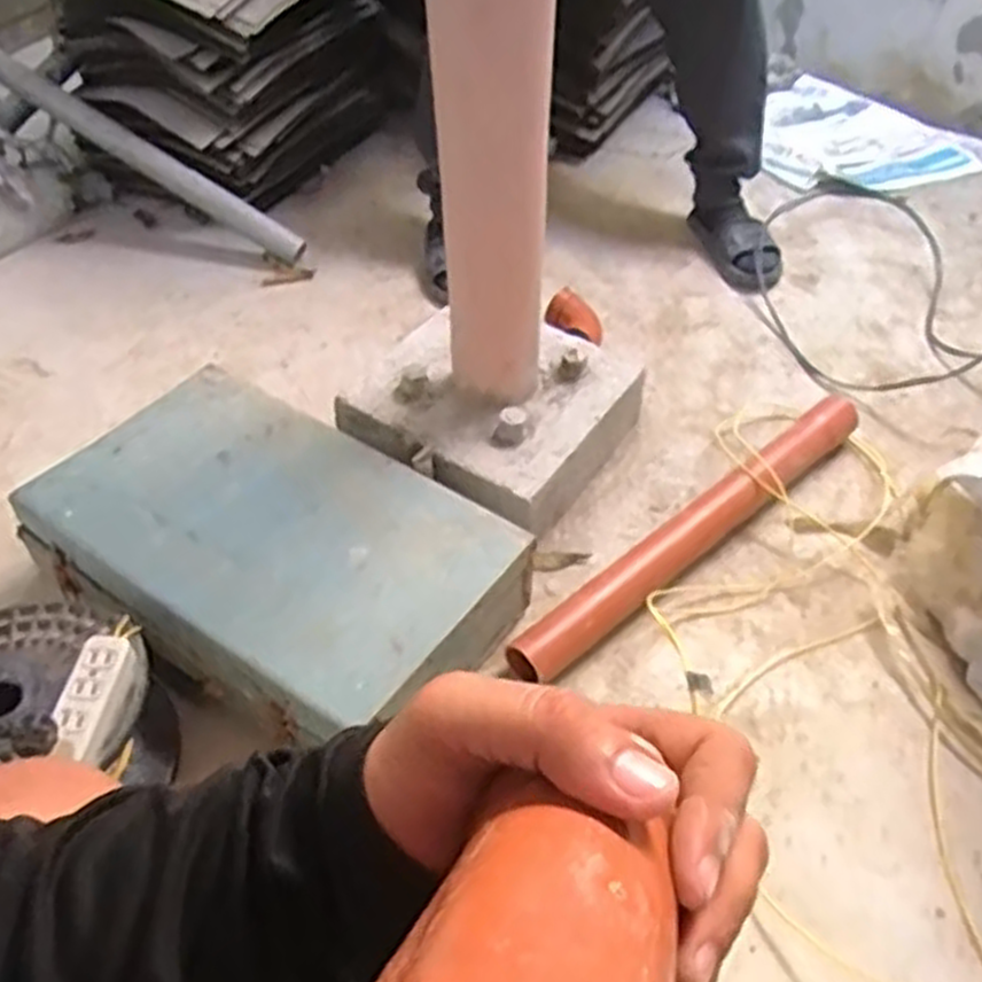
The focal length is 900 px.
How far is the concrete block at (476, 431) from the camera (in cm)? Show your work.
Opposite edges: (393, 347), (606, 462)
Real span ~ 32.3 cm
Apparent span = sqrt((606 - 393)**2 + (462 - 347)**2) = 242 px
Distance = focal length * real span / apparent span = 900 * 32.3 / 242 = 120.1 cm
